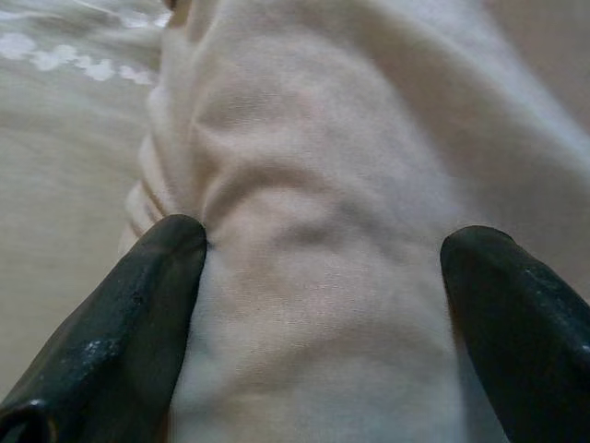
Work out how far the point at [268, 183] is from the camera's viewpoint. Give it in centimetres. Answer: Looks like 9.2 centimetres.
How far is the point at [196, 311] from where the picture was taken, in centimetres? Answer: 9.0 centimetres, roughly.
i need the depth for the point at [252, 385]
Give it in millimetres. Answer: 75 millimetres from the camera.
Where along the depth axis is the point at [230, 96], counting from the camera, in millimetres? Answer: It's about 101 millimetres away.
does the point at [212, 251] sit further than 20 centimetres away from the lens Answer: no
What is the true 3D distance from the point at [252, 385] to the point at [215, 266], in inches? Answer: They're about 1.2 inches apart.
